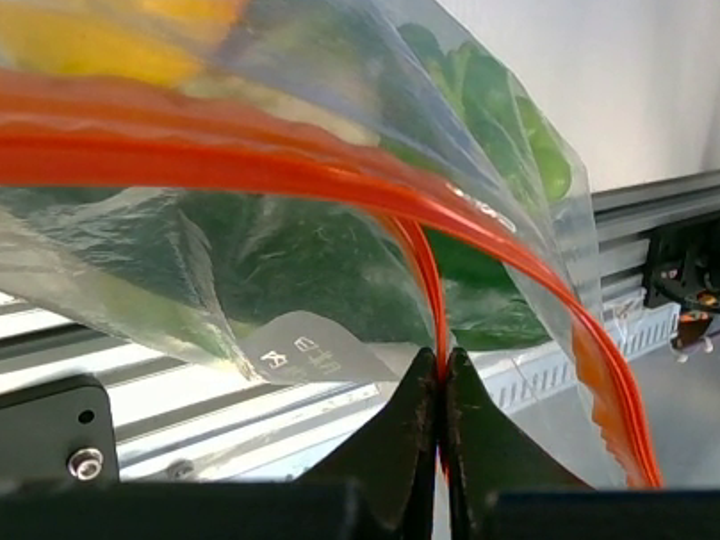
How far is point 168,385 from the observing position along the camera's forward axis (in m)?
0.326

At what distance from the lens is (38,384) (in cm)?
29.8

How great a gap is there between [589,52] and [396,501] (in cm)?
39.8

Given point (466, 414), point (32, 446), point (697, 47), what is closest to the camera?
point (466, 414)

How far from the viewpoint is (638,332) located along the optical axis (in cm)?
54.6

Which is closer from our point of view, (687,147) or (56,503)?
(56,503)

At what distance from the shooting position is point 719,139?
1.756 feet

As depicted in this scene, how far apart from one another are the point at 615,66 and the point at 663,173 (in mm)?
115

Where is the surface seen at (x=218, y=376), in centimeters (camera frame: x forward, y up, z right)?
(33.8, -5.0, -6.6)

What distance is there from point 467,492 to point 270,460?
0.313m

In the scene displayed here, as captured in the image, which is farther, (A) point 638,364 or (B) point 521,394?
(A) point 638,364

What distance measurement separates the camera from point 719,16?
1.562ft

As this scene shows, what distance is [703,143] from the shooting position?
0.522 metres

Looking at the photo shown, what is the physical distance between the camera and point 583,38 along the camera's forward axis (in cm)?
40.2

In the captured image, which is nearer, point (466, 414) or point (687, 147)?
point (466, 414)

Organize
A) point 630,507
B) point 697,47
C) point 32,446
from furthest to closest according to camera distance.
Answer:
point 697,47 > point 32,446 > point 630,507

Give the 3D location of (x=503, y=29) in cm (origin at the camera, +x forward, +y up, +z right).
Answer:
(36.4, 13.0, 7.8)

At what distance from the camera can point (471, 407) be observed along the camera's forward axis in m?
0.105

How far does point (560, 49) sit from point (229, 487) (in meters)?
0.406

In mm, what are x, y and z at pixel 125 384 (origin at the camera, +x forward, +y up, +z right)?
(315, -50, -101)

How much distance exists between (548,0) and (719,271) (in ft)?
0.975

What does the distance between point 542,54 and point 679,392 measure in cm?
40.6

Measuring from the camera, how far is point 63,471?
308mm
